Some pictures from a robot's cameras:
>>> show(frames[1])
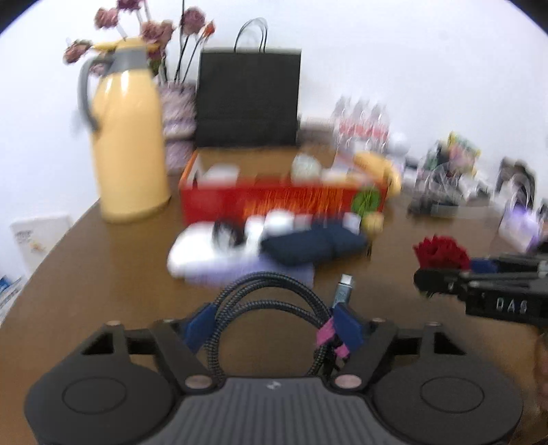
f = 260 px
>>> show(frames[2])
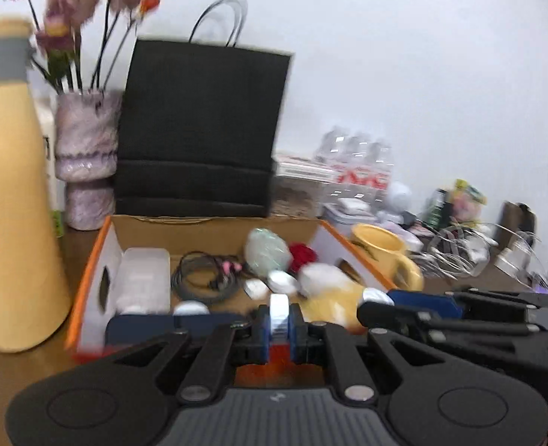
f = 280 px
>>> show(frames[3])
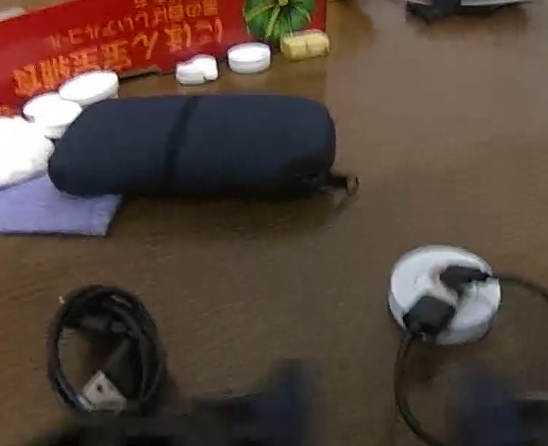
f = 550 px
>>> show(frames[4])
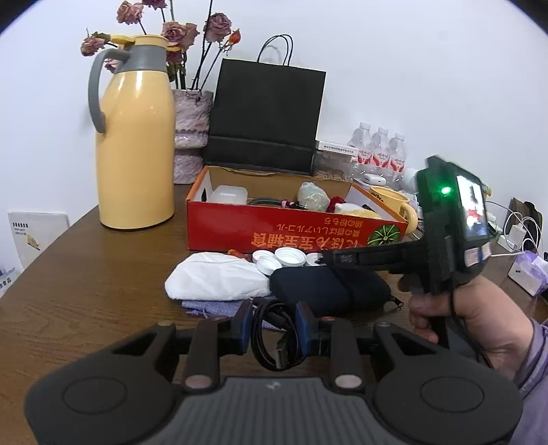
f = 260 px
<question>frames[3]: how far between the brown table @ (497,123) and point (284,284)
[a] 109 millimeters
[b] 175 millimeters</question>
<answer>[b] 175 millimeters</answer>
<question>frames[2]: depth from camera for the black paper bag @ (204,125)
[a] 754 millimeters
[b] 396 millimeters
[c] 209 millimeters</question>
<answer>[b] 396 millimeters</answer>
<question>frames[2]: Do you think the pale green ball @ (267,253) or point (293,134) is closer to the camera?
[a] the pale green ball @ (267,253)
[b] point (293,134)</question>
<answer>[a] the pale green ball @ (267,253)</answer>
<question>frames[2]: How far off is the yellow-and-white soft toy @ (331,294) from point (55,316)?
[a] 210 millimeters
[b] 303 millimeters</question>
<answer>[b] 303 millimeters</answer>
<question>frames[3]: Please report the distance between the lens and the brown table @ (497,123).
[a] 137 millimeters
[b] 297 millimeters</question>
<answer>[b] 297 millimeters</answer>
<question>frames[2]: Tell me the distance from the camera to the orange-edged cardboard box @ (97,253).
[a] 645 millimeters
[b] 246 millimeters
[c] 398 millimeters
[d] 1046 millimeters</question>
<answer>[b] 246 millimeters</answer>
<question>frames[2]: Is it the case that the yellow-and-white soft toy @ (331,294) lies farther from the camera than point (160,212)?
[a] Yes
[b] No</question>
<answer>[b] No</answer>
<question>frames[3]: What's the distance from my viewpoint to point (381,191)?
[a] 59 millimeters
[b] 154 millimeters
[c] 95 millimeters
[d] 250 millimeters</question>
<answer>[d] 250 millimeters</answer>
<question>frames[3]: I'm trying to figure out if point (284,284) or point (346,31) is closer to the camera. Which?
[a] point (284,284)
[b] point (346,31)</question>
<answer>[a] point (284,284)</answer>
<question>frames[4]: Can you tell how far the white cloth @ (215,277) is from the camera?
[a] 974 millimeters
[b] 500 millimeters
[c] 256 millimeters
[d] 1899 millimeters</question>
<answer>[c] 256 millimeters</answer>
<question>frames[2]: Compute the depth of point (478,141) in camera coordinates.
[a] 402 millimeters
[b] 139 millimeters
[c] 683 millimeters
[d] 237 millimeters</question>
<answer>[c] 683 millimeters</answer>
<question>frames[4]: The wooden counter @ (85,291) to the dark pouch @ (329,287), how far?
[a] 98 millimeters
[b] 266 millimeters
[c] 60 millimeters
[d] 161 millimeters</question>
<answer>[b] 266 millimeters</answer>
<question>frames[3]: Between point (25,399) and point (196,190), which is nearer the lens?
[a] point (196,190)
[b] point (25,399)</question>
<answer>[b] point (25,399)</answer>
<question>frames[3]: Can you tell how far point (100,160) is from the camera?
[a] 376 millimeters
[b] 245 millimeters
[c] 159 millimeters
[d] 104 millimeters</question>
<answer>[b] 245 millimeters</answer>
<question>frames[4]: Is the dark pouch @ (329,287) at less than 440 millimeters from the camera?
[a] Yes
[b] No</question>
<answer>[a] Yes</answer>
